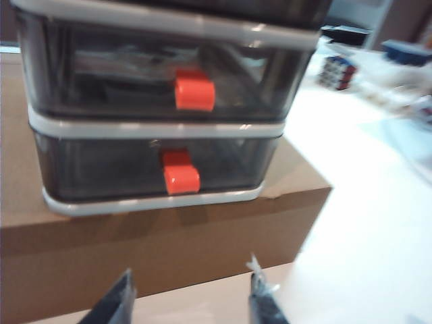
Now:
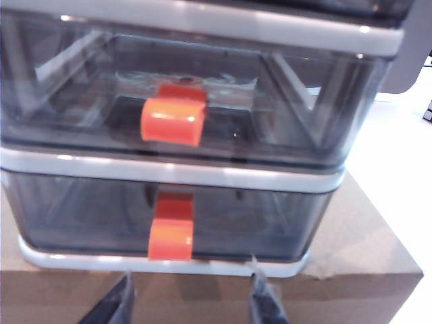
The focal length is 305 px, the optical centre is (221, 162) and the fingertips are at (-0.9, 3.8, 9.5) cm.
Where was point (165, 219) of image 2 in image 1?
[173, 166]
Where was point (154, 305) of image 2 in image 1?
[161, 233]
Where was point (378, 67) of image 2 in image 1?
[305, 57]
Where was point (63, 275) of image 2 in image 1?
[90, 220]
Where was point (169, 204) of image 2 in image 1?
[173, 155]
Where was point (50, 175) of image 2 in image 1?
[87, 139]
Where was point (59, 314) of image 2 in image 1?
[85, 254]
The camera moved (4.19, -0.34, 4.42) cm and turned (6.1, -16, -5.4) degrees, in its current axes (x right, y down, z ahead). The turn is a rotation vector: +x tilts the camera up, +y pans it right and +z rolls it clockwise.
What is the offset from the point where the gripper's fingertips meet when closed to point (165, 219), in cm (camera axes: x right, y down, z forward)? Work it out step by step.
In image 1: (173, 166)
Lens distortion: small
Without the rotation = (173, 166) rotated by (-6.1, 16, 5.4) degrees = (257, 198)
Shift in x = 257 - 165 = 92 px
Pixels from centre = 257 - 221 = 36 px
Depth = (focal length * move right - pixels from centre * move ahead) / shift = (305 * 4.19 - 36 * 4.42) / 92 = (1277.95 - 159.12) / 92 = 1118.83 / 92 = 12.2 cm
Right of the camera = (x - centre x) * depth / focal length = (165 - 221) * 12.2 / 305 = -2.2 cm
Down from the camera = (y - centre y) * depth / focal length = (219 - 162) * 12.2 / 305 = 2.3 cm
Offset = (right, down, depth) - fingertips = (-2.2, 2.3, 12.2) - (-0.9, 3.8, 9.5) = (-1.3, -1.5, 2.7) cm
Between the fingers? no
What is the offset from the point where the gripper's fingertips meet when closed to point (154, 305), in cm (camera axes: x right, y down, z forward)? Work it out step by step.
In image 1: (161, 233)
Lens distortion: small
Without the rotation = (161, 233) rotated by (-6.1, 16, 5.4) degrees = (238, 265)
Shift in x = 238 - 154 = 84 px
Pixels from centre = 238 - 221 = 17 px
Depth = (focal length * move right - pixels from centre * move ahead) / shift = (305 * 4.19 - 17 * 4.42) / 84 = (1277.95 - 75.14) / 84 = 1202.81 / 84 = 14.3 cm
Right of the camera = (x - centre x) * depth / focal length = (154 - 221) * 14.3 / 305 = -3.1 cm
Down from the camera = (y - centre y) * depth / focal length = (305 - 162) * 14.3 / 305 = 6.7 cm
Offset = (right, down, depth) - fingertips = (-3.1, 6.7, 14.3) - (-0.9, 3.8, 9.5) = (-2.2, 2.9, 4.8) cm
Between the fingers? no
